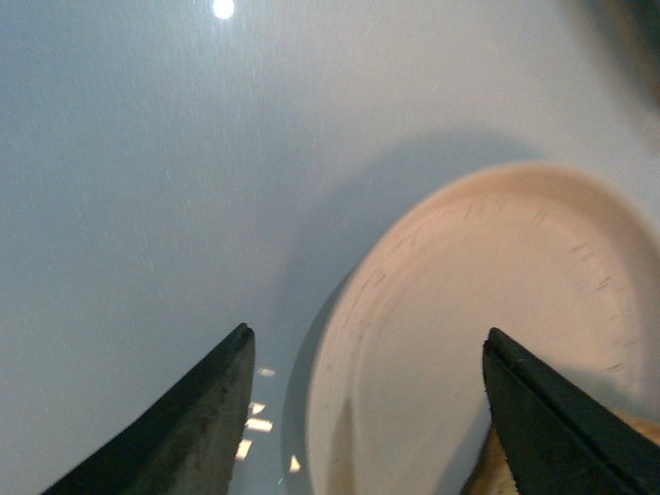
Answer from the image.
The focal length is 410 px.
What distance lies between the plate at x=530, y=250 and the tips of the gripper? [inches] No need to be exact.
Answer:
6 inches in a straight line.
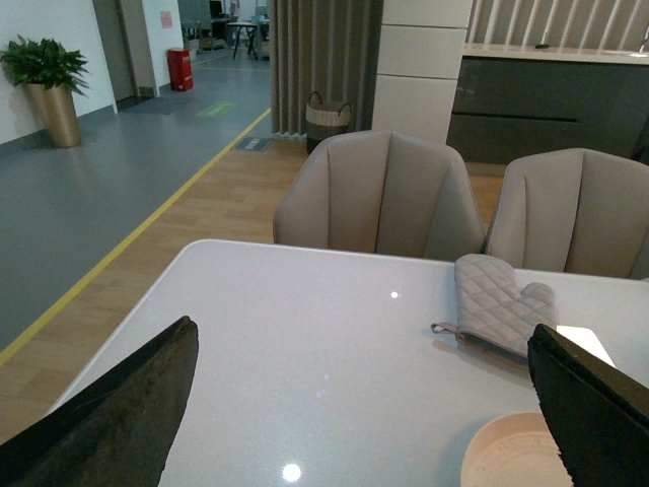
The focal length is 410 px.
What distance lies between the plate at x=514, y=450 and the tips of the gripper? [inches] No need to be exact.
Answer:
17 inches in a straight line.
